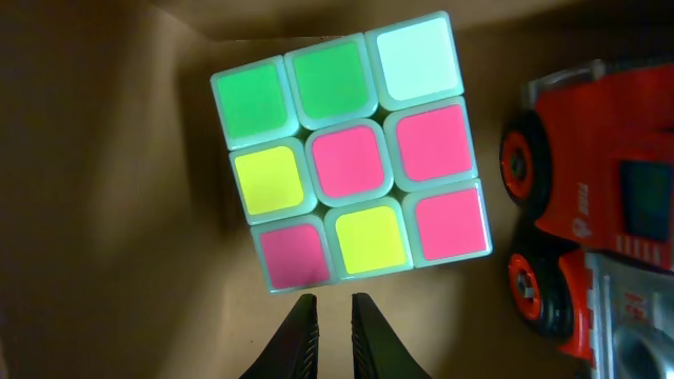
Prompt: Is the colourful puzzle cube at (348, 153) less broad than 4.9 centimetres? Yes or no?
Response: Yes

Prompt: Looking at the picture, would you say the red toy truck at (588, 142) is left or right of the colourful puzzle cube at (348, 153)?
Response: Right

